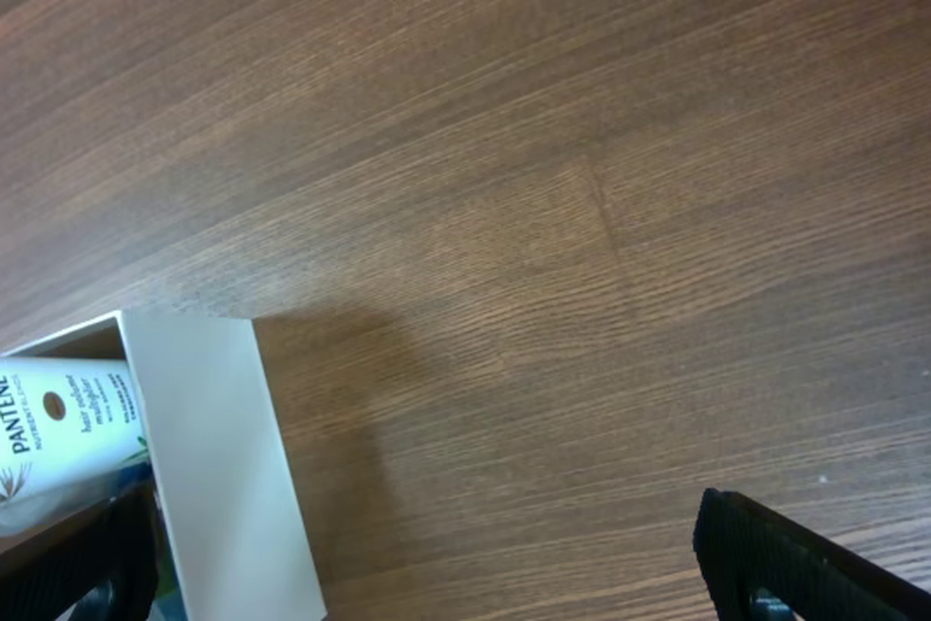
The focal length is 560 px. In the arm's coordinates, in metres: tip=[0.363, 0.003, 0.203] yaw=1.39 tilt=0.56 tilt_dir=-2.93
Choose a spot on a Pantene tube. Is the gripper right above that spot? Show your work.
Pantene tube: pixel (18, 425)
Where the gripper would land: (537, 404)
Error right in the image ≈ -0.179 m
Error up in the image ≈ 0.000 m
Image right, in the arm's axes = (cos(yaw), sin(yaw)) = (cos(1.39), sin(1.39)) = (0.180, 0.984)
Image up, in the arm's axes = (-sin(yaw), cos(yaw)) = (-0.984, 0.180)
Move = error right × image right + error up × image up = -0.179 × (0.180, 0.984) + 0.000 × (-0.984, 0.180) = (-0.032, -0.176) m
Target = tip + move = (0.363, 0.003) + (-0.032, -0.176) = (0.331, -0.173) m
Distance to move = √((-0.032)² + (-0.176)²) = 0.179 m
Lined up (within 0.02 m)? 0.179 ≥ 0.02, so no
